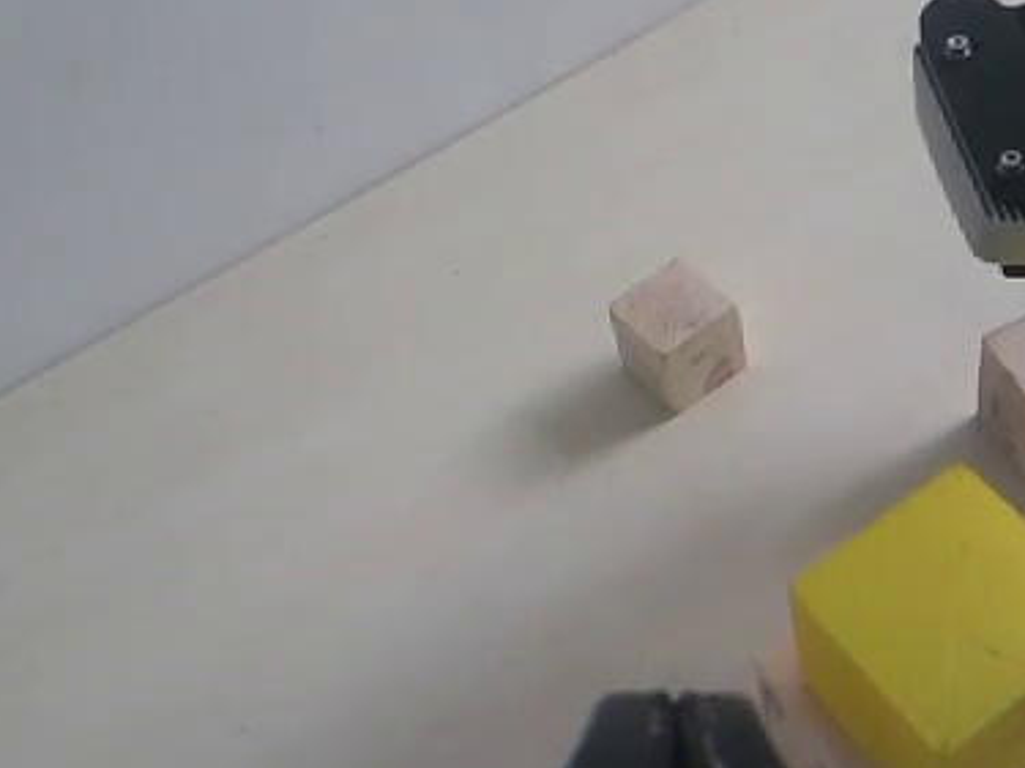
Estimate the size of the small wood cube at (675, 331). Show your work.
True size ≈ 5.4 cm
Edge pixels: (641, 279), (714, 388)
Apparent size = √((714 - 641)² + (388 - 279)²) = 131 px
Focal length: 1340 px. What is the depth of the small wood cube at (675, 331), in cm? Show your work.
Distance from the camera = focal length × true size / apparent size = 1340 × 5.4 / 131 = 55.2 cm
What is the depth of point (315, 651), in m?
0.521
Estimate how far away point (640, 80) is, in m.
0.691
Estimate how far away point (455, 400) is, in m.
0.584
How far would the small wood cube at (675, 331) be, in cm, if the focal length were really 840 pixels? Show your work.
Distance from the camera = focal length × true size / apparent size = 840 × 5.4 / 131 = 34.6 cm
